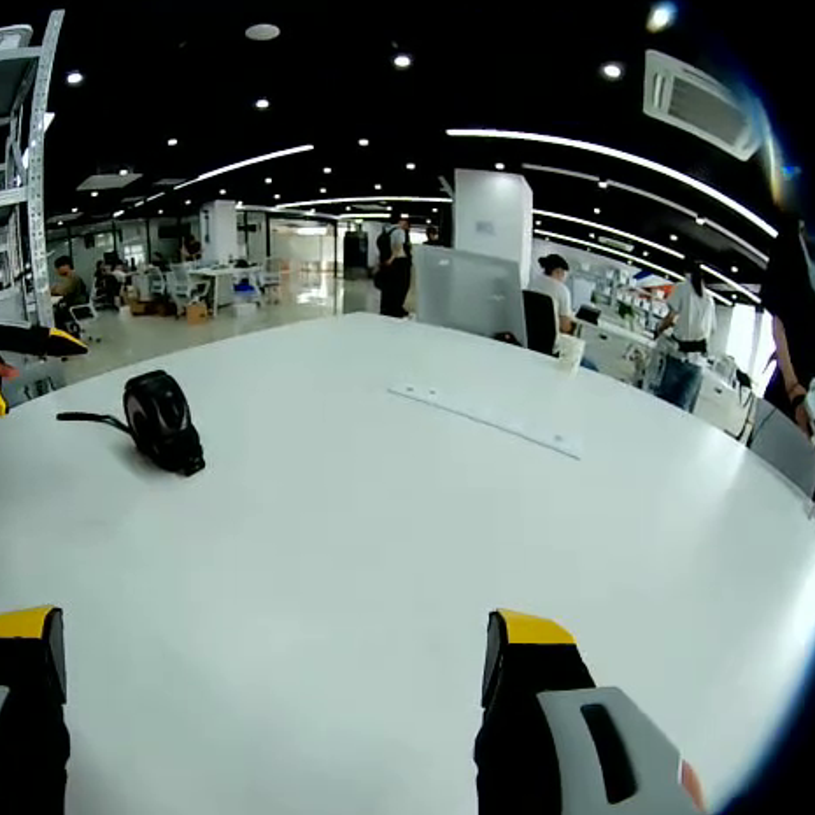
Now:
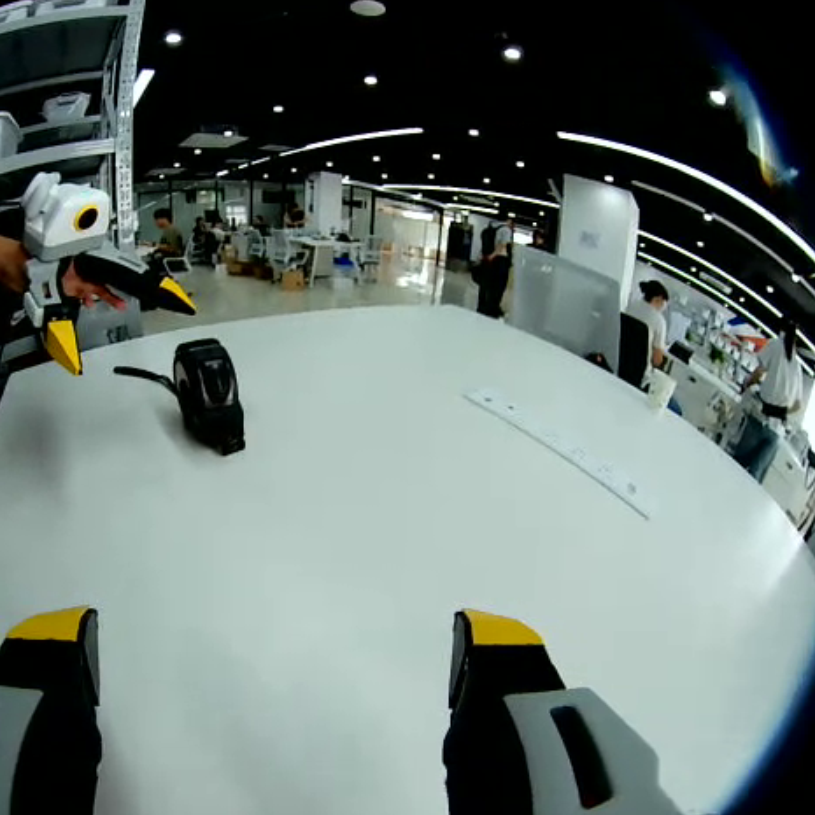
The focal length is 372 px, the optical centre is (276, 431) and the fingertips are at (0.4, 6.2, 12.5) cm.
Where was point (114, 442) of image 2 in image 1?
[75, 480]
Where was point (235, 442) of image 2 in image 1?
[197, 462]
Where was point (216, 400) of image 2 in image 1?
[173, 426]
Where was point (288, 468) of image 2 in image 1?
[249, 478]
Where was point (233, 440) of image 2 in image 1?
[194, 460]
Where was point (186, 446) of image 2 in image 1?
[147, 474]
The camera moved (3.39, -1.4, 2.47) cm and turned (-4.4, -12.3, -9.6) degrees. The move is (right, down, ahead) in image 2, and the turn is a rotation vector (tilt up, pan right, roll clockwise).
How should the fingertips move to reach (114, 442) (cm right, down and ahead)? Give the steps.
In image 1: (75, 480)
Lens distortion: too large to triangulate
Depth by eye: about 33.6 cm
Right of the camera: about -15.6 cm
Down from the camera: about 1.1 cm
From the fingertips = (right, down, depth) - fingertips = (-15.6, 1.1, 33.6) - (0.4, 6.2, 12.5) = (-16.0, -5.1, 21.1) cm
If I closed now, would that point be between the fingertips? no
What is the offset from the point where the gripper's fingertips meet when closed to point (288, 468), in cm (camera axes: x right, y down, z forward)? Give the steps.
In image 1: (249, 478)
Lens distortion: small
Corrected for the turn = (249, 478) rotated by (4.4, 12.3, 9.6) degrees = (324, 451)
Shift in x = 324 - 288 = 36 px
Pixels from centre = 324 - 276 = 48 px
Depth = (focal length * move right - pixels from centre * move ahead) / shift = (372 * 3.39 - 48 * 2.47) / 36 = (1261.08 - 118.56) / 36 = 1142.52 / 36 = 31.7 cm
Right of the camera = (x - centre x) * depth / focal length = (288 - 276) * 31.7 / 372 = 1.0 cm
Down from the camera = (y - centre y) * depth / focal length = (468 - 431) * 31.7 / 372 = 3.2 cm
From the fingertips = (right, down, depth) - fingertips = (1.0, 3.2, 31.7) - (0.4, 6.2, 12.5) = (0.6, -3.0, 19.2) cm
If I closed now, would that point be between the fingertips? no
